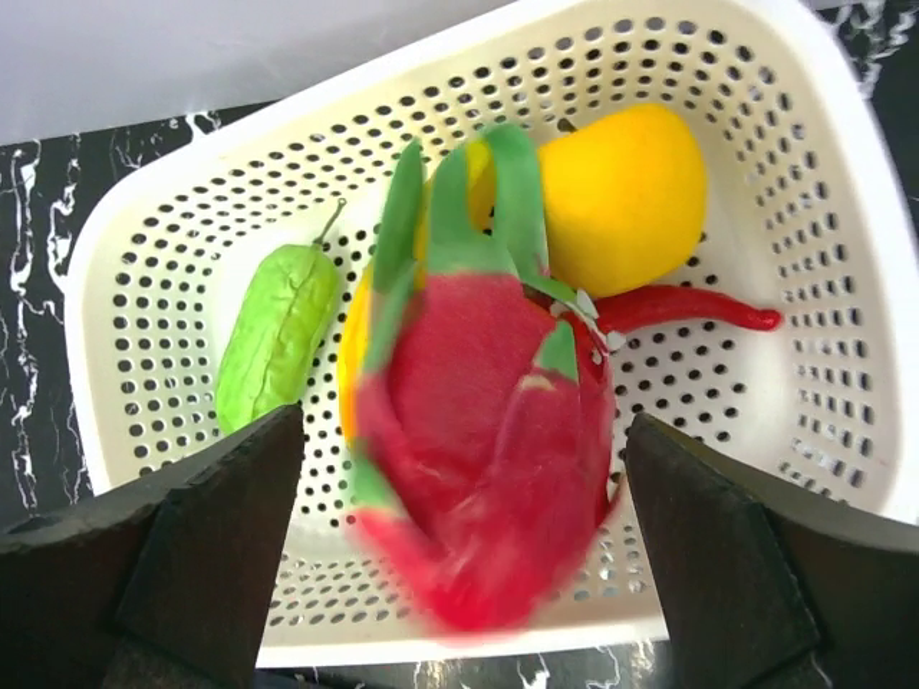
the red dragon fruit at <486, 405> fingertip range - 0.9 centimetres
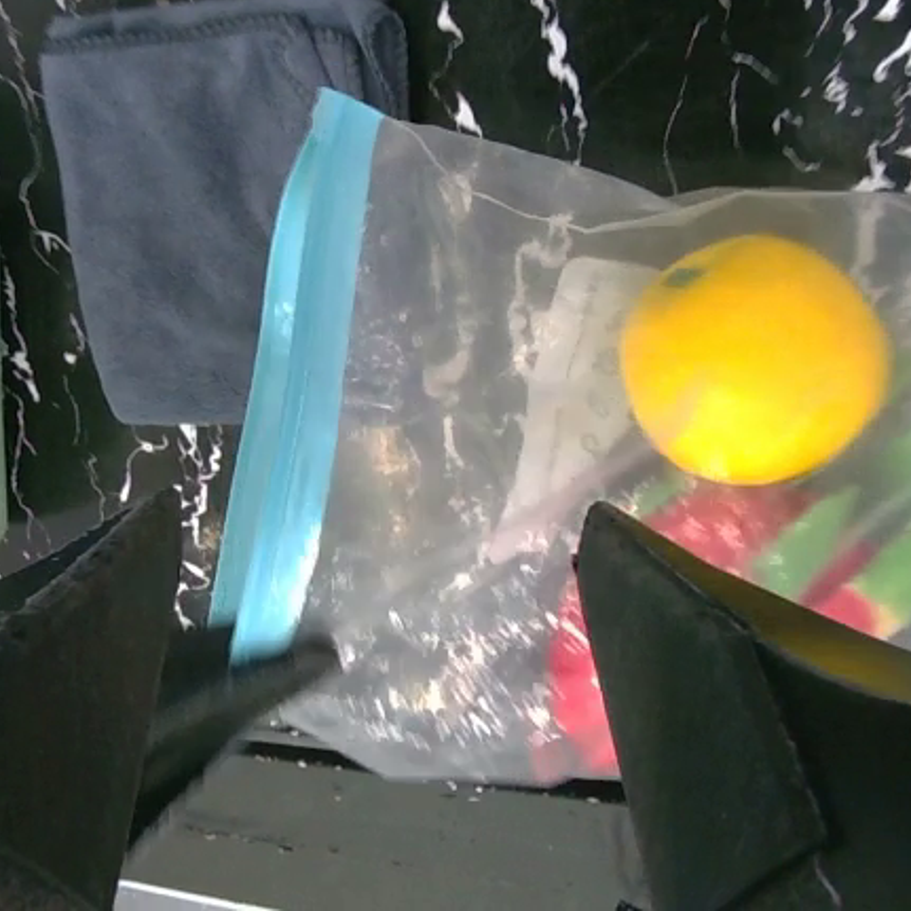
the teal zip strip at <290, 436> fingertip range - 4.6 centimetres
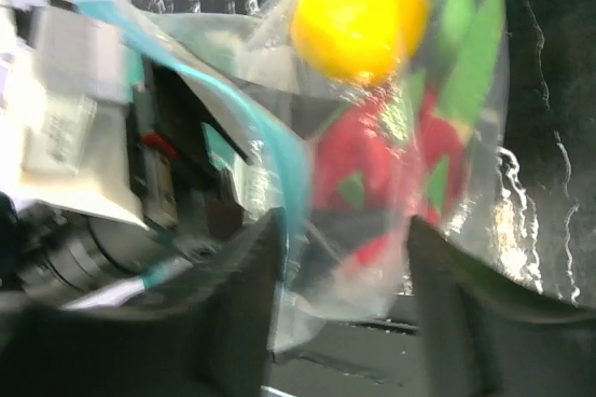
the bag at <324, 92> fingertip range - 10.7 centimetres
